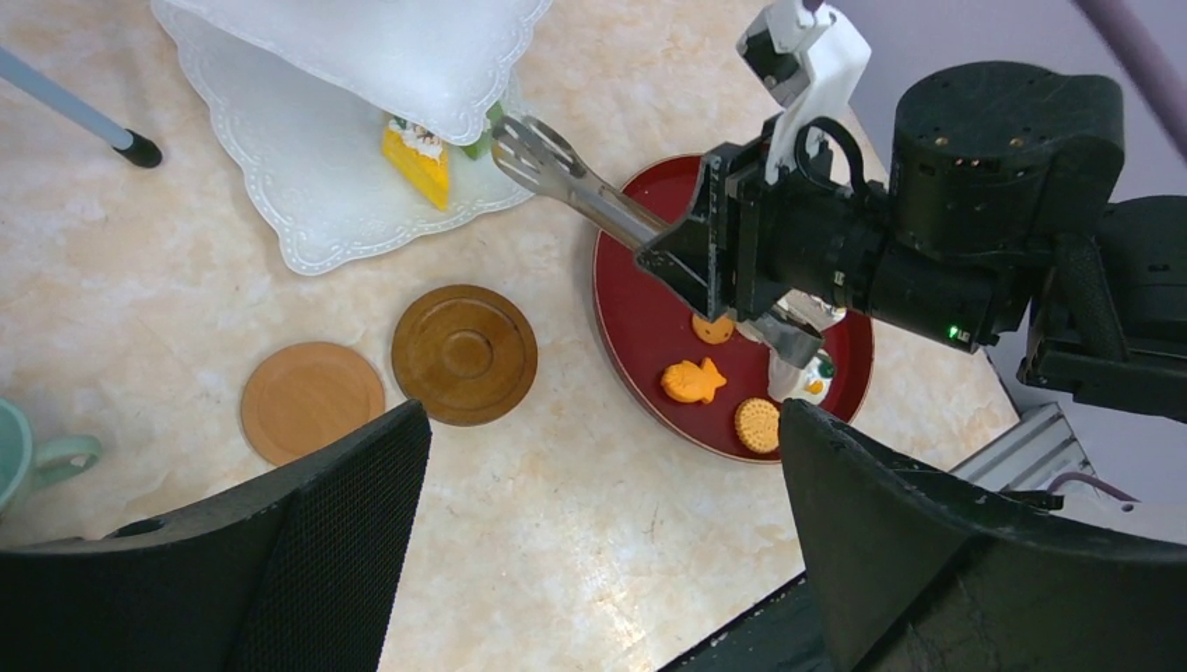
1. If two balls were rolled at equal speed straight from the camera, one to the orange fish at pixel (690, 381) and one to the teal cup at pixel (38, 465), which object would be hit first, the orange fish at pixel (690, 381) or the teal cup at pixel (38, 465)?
the teal cup
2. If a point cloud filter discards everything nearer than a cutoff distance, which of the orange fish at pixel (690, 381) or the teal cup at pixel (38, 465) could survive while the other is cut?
the orange fish
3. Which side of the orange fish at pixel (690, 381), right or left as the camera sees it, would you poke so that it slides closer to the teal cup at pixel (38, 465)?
right
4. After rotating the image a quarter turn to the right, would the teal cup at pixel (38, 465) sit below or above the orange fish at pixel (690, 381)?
above
